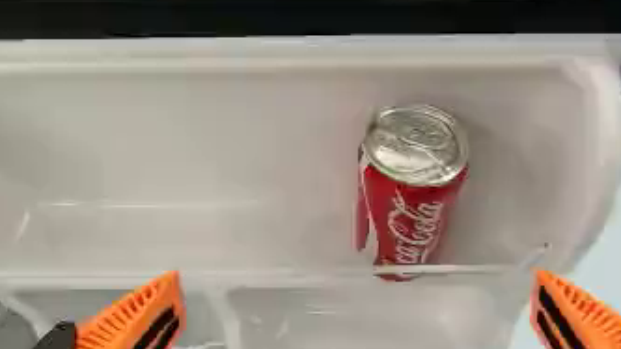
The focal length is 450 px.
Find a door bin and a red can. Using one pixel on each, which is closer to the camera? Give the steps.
Door bin: at (73, 167), depth ≈ 28.3 cm
Red can: at (407, 211), depth ≈ 21.9 cm
Depths: 21.9 < 28.3
Closer to the camera: red can
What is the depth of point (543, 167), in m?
0.254
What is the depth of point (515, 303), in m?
0.323
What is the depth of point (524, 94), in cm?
23.2
